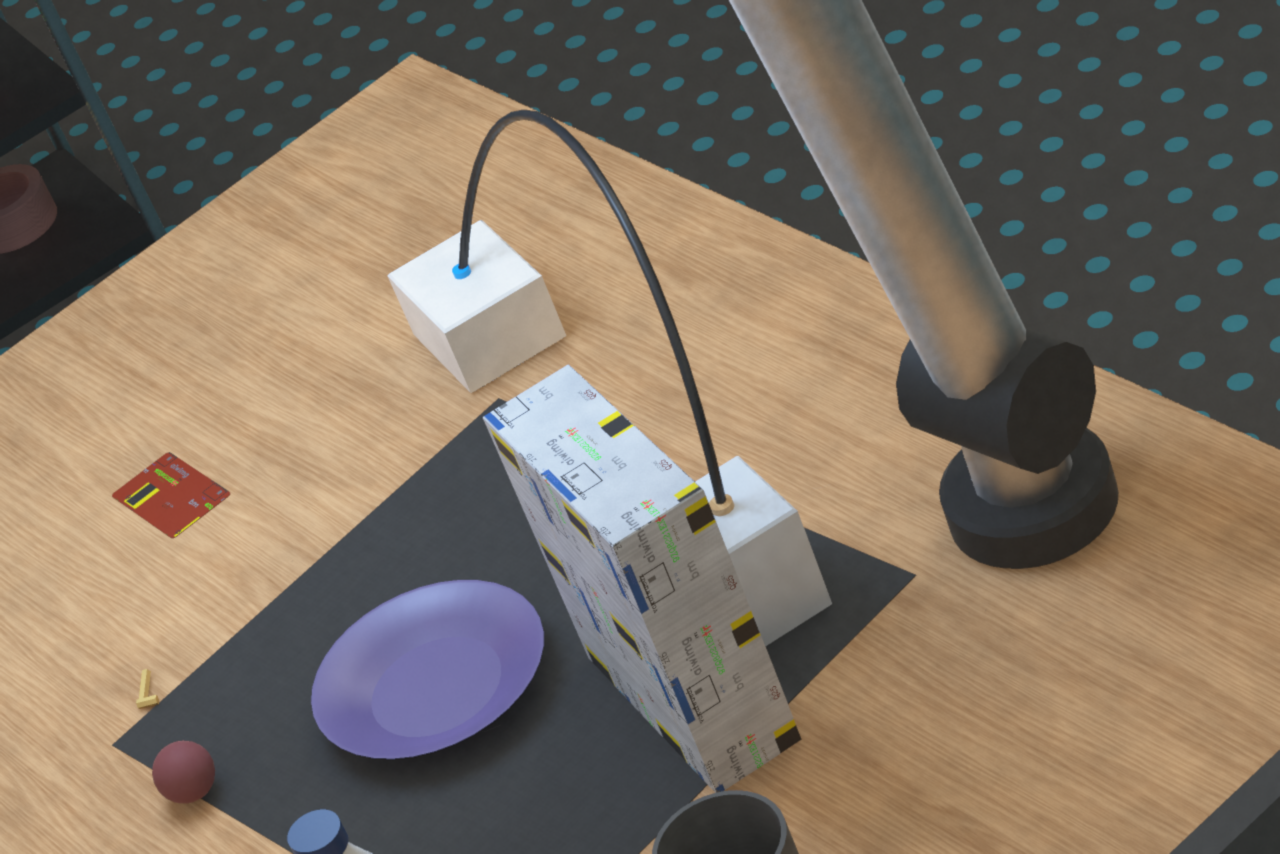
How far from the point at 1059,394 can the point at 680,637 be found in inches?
11.06

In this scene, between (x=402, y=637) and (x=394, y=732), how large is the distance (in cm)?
8.2

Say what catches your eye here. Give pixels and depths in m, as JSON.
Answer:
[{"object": "card", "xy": [171, 495], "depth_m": 2.425}, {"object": "ball", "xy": [183, 772], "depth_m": 2.147}]

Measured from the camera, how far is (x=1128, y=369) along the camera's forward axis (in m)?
3.174

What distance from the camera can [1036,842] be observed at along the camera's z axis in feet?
6.337

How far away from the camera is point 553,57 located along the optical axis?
12.742ft

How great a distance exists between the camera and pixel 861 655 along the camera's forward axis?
208.9 cm

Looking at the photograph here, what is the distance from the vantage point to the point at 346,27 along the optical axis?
4.074 meters

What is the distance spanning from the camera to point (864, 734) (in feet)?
6.685

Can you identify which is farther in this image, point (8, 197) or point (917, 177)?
point (8, 197)

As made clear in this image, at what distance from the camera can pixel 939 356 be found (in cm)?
201.4

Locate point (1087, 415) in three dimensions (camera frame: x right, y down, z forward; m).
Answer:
(0.272, -0.007, 2.071)

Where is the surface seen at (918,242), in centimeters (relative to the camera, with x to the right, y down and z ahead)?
(15.9, -10.5, 194.3)

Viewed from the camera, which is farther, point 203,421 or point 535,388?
point 203,421

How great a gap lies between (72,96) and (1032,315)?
1.117 metres

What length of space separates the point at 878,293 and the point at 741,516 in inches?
12.66

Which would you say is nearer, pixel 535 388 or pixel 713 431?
pixel 535 388

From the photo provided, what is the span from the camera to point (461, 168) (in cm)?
263.0
